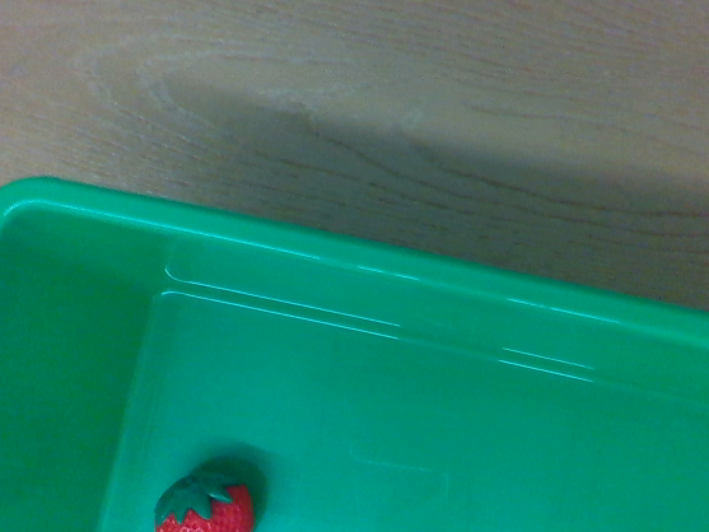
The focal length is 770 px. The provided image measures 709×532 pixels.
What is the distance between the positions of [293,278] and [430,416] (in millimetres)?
117

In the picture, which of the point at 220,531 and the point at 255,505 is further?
the point at 255,505

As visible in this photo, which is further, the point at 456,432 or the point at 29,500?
the point at 456,432

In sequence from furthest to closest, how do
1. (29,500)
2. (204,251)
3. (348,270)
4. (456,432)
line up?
(456,432) > (29,500) > (204,251) > (348,270)

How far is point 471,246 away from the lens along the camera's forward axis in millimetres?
402

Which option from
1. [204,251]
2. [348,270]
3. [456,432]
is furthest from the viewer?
[456,432]

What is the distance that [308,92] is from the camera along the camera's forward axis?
41.1 cm

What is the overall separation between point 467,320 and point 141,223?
0.139 metres

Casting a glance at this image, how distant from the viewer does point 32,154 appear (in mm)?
416

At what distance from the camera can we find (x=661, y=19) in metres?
0.404

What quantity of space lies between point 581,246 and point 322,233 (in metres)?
0.176

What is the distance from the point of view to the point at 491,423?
391 millimetres

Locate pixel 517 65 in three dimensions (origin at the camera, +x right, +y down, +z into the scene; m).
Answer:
(0.084, -0.103, 0.406)

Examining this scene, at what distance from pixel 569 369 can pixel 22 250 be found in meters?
0.257

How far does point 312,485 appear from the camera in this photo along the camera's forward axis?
393mm

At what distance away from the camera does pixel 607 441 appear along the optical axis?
38.8 centimetres

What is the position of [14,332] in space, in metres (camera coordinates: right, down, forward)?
(-0.131, 0.026, 0.302)

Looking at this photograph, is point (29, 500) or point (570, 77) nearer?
point (29, 500)

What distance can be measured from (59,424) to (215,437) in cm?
8.1

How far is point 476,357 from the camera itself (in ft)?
1.289

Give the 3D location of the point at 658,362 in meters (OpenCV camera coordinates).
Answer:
(0.124, 0.039, 0.318)

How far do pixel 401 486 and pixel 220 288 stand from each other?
0.137m

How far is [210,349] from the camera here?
40.0 cm
